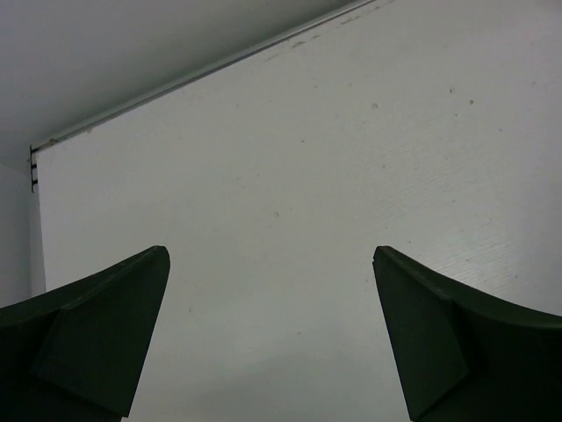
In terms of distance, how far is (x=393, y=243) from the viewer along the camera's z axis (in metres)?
0.35

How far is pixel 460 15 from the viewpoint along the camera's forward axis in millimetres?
429

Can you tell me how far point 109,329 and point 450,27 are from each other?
0.50 m

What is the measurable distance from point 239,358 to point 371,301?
14.5cm

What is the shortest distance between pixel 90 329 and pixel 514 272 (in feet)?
1.15

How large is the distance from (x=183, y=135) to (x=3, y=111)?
278 mm

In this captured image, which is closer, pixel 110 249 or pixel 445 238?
pixel 445 238

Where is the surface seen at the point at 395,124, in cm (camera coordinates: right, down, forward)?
(13.0, -10.6, 39.7)

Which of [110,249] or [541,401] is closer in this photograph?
[541,401]

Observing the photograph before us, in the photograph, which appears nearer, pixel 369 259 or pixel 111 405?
pixel 111 405

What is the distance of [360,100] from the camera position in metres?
0.42

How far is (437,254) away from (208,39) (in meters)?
0.43

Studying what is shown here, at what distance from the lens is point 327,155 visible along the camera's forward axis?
40.4 centimetres

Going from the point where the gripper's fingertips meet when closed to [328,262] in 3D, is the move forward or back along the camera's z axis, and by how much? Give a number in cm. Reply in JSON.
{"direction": "forward", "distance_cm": 21.2}

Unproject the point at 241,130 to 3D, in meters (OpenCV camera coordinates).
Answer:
(-0.055, -0.110, 0.443)

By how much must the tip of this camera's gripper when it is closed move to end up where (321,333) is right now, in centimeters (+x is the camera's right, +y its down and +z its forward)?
(4.4, 10.0, 18.9)

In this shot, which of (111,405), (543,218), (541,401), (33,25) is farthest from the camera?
(33,25)

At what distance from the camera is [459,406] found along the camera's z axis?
0.08 m

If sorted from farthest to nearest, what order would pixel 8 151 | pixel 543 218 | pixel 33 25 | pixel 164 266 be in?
pixel 8 151 → pixel 33 25 → pixel 543 218 → pixel 164 266

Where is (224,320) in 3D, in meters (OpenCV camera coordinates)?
(-0.063, 0.111, 0.364)

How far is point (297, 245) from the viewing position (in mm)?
375

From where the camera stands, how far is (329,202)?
0.38 m

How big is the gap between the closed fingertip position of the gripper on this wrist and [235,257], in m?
0.24

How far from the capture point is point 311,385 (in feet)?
1.07

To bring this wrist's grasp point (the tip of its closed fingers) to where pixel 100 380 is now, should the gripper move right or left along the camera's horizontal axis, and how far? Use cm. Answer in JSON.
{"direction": "left", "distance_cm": 4.6}

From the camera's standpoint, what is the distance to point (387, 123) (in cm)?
40.0

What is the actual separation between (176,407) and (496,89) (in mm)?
487
